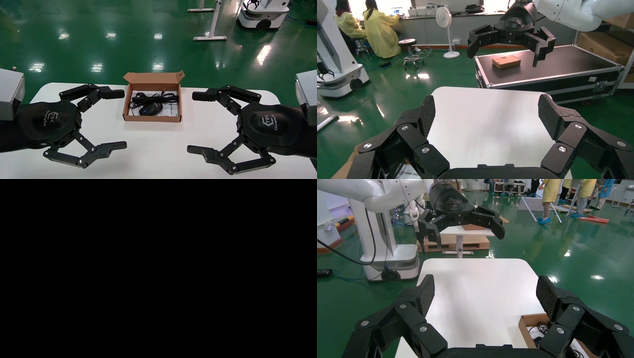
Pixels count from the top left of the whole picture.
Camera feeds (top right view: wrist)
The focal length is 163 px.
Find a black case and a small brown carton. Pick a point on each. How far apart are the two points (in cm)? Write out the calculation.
Black case: pixel (548, 70), depth: about 150.7 cm
Small brown carton: pixel (506, 61), depth: about 160.3 cm
Offset across the image: about 39.2 cm
Depth offset = 160.3 - 150.7 = 9.6 cm
Straight-line distance = sqrt(offset across the image^2 + depth offset^2) = sqrt(39.2^2 + 9.6^2) = 40.4 cm
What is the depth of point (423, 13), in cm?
355.4
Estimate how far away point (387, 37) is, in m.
3.214
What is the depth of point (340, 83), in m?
2.145
